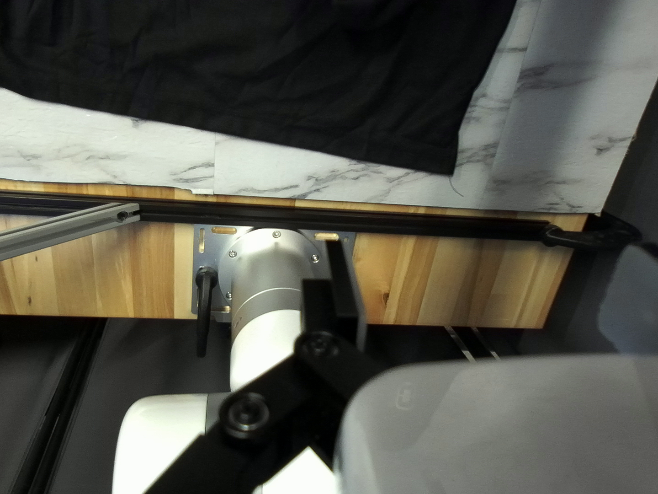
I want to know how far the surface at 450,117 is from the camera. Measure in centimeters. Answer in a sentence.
In this image, the depth of the surface at 450,117 is roughly 51.8 centimetres.

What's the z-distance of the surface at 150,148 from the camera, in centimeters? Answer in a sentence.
The image puts the surface at 150,148 at a depth of 47.9 centimetres.

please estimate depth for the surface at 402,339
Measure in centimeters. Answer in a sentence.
The z-distance from the camera to the surface at 402,339 is 67.3 centimetres.

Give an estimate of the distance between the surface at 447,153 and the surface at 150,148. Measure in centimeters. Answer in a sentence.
From the surface at 447,153 to the surface at 150,148 it is 31.4 centimetres.

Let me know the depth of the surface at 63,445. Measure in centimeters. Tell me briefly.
The depth of the surface at 63,445 is 78.4 centimetres.

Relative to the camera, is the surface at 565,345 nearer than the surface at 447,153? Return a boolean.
false

